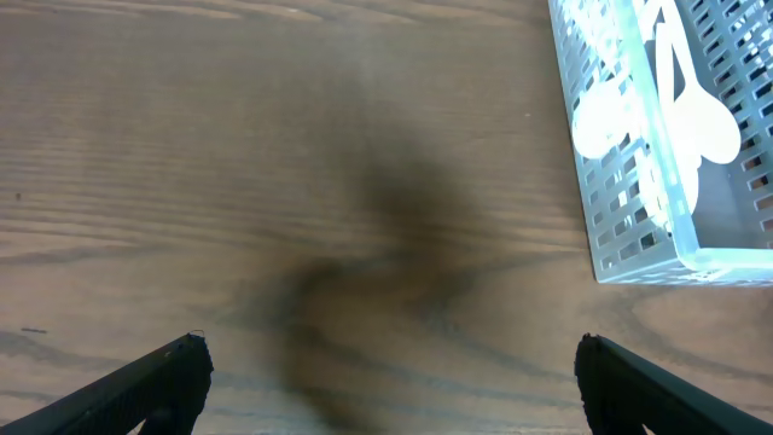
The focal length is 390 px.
How far should the end effector advance along its axis to be level with the white basket at <628, 261>? Measure in meters.
0.101
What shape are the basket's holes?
The holes are small rectangles.
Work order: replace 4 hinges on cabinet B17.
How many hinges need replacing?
The work order calls for 4 hinges to be replaced.
Give the horizontal offset in the image from the fingertips to the white basket at <628, 261>. Measure in meters.
0.124 to the right
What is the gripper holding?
The gripper isn't holding anything.
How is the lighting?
Bright, with glare on the basket
